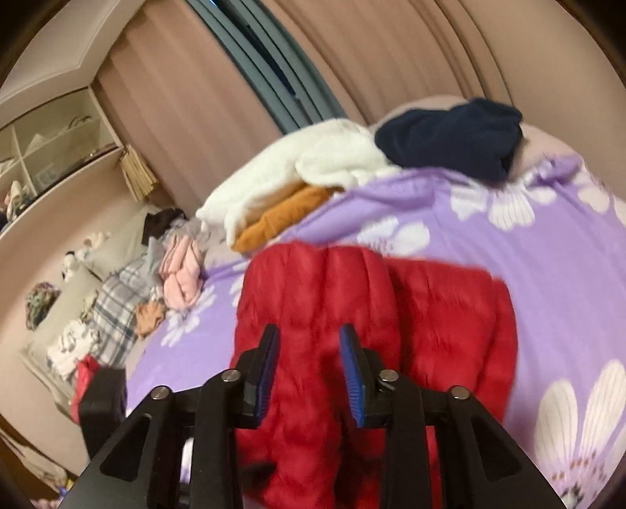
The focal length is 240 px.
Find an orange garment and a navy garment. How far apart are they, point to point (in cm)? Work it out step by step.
Orange garment: at (307, 198), depth ≈ 52.8 cm
Navy garment: at (474, 138), depth ≈ 30.9 cm
Gap across the image ≈ 30.7 cm
Depth gap = 52.8 - 30.9 = 21.9 cm
Straight-line distance = √(gap across the image² + depth gap²) = √(30.7² + 21.9²) = 37.7 cm
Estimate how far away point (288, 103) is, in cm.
102.9
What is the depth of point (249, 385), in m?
0.07
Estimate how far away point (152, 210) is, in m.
1.43
